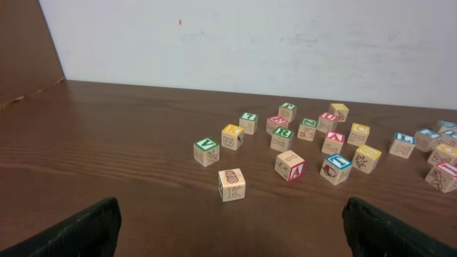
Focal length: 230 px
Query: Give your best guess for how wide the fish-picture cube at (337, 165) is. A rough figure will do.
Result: About 4 centimetres across.
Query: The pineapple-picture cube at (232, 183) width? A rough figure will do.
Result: Close to 3 centimetres.
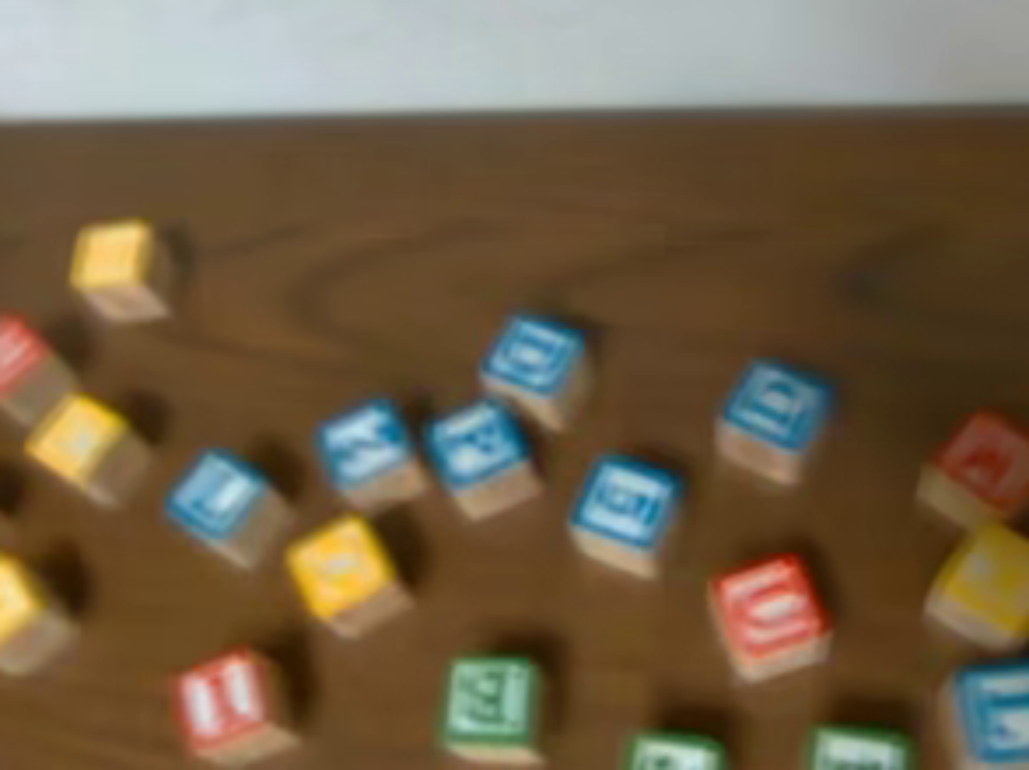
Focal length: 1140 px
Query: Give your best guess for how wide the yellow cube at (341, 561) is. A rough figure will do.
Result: About 3 centimetres across.
